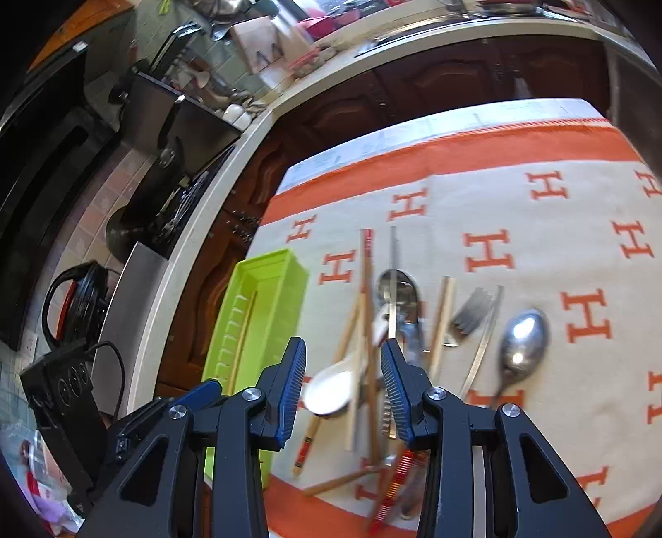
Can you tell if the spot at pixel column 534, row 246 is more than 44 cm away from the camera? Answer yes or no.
No.
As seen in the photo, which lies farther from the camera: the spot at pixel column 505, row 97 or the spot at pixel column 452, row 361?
The spot at pixel column 505, row 97.
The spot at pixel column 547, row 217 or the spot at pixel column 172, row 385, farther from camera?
The spot at pixel column 172, row 385.
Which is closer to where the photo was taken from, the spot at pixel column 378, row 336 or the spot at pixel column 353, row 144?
The spot at pixel column 378, row 336.
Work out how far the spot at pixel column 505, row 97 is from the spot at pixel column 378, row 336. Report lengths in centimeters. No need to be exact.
~76 cm.
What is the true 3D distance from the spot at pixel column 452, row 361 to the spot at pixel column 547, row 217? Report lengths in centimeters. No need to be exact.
~18 cm.
